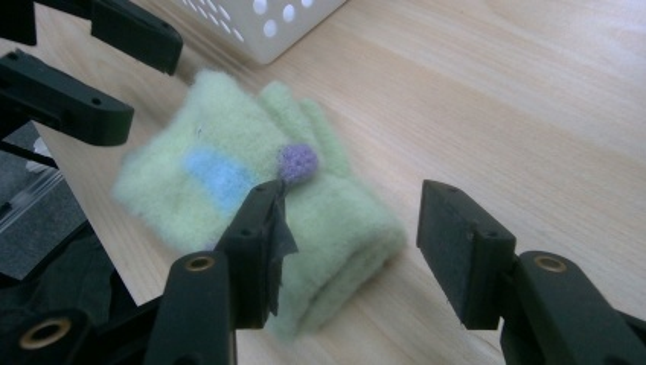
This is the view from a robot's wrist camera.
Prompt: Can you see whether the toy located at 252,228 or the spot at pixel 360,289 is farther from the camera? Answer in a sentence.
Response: The spot at pixel 360,289 is farther.

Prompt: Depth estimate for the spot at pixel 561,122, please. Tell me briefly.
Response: 148 millimeters or so.

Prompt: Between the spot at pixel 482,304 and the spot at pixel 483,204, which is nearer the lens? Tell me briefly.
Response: Should be the spot at pixel 482,304.

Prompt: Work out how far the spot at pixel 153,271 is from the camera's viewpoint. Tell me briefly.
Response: Looks like 165 millimeters.

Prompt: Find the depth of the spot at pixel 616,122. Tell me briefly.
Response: Looks like 142 millimeters.

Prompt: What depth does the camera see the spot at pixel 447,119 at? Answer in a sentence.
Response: Its depth is about 163 millimeters.

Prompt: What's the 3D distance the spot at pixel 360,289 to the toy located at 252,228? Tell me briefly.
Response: Best guess: 81 millimeters.

